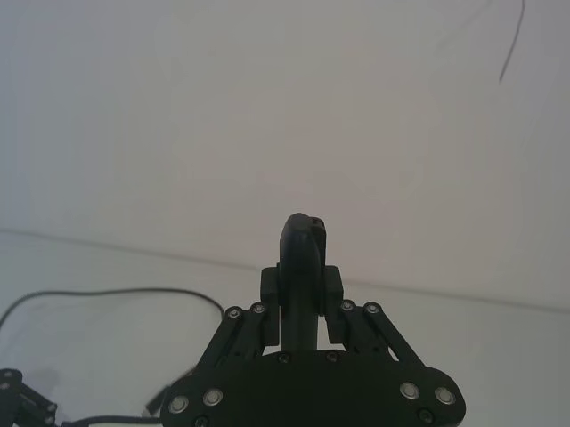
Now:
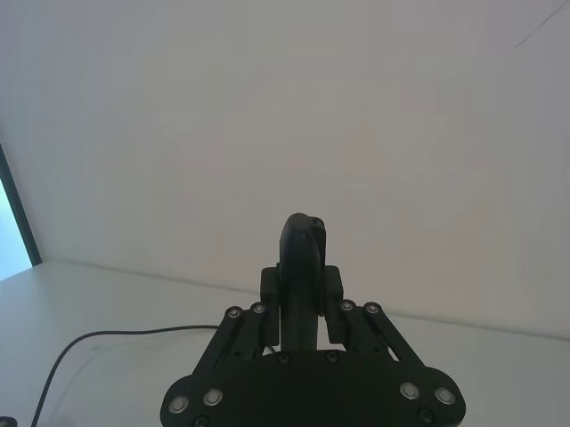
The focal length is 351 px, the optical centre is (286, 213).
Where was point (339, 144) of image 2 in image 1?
[292, 122]
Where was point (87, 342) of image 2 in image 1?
[32, 301]
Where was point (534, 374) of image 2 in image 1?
[443, 325]
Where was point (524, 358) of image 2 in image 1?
[436, 314]
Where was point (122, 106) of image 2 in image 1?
[79, 69]
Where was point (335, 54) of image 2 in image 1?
[292, 39]
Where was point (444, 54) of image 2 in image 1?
[385, 49]
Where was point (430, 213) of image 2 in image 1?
[368, 190]
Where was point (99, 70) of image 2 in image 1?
[55, 30]
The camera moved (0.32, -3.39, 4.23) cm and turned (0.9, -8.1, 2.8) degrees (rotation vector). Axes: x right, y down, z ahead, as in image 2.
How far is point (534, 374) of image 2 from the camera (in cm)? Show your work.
Same point in image 1: (443, 325)
Lens distortion: small
Corrected for the turn = (443, 325) rotated by (-0.9, 8.1, -2.8) degrees = (514, 331)
Parallax in y = 331 - 374 = -43 px
Pixels from centre = 331 - 213 = 118 px
Depth = (focal length * move down - pixels from centre * move ahead) / parallax = (351 * (-3.39) - 118 * 4.23) / (-43) = (-1189.89 - 499.14) / (-43) = -1689.03 / (-43) = 39.3 cm
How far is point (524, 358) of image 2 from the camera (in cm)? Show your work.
Same point in image 1: (436, 314)
Lens distortion: small
Corrected for the turn = (436, 314) rotated by (-0.9, 8.1, -2.8) degrees = (505, 319)
Parallax in y = 319 - 358 = -39 px
Pixels from centre = 319 - 213 = 106 px
Depth = (focal length * move down - pixels from centre * move ahead) / parallax = (351 * (-3.39) - 106 * 4.23) / (-39) = (-1189.89 - 448.38) / (-39) = -1638.27 / (-39) = 42.0 cm
